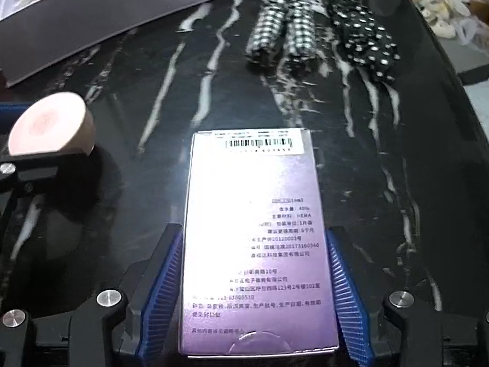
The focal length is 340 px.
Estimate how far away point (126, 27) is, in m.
0.262
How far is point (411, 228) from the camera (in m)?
0.148
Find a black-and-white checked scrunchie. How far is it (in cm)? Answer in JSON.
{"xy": [276, 27], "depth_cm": 22.1}
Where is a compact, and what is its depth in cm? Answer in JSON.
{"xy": [52, 132], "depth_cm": 14.7}
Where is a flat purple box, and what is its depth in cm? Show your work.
Pixel: (258, 241)
Opposite edges: (182, 245), (326, 241)
Apparent size = √((326 - 182)² + (245 - 241)²) = 144 px
Actual size ≈ 4.9 cm
Depth = focal length · actual size / apparent size = 340 · 4.9 / 144 = 11.6 cm
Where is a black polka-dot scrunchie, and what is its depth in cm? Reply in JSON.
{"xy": [364, 39], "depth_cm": 20.9}
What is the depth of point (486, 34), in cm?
148.0
